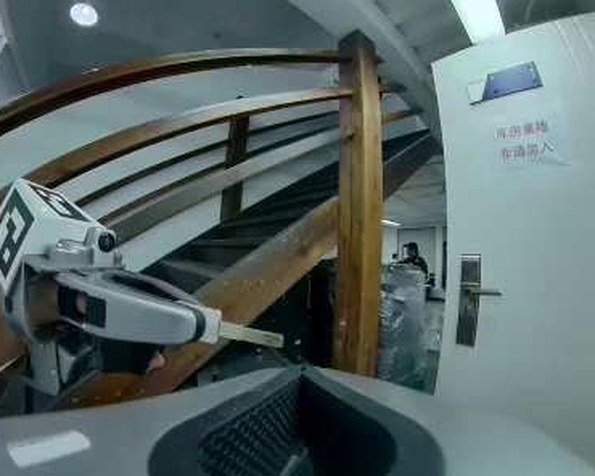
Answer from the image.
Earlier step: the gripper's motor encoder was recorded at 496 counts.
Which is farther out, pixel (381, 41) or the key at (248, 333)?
Pixel (381, 41).
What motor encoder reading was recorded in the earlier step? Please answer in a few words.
496 counts
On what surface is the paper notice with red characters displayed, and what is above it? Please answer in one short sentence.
The notice is on the white door, below a blue plate.
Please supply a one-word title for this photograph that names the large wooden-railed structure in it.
Staircase
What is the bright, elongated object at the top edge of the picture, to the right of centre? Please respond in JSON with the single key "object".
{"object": "ceiling light"}
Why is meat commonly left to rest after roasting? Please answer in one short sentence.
Resting helps the meat retain its juices when it is carved.
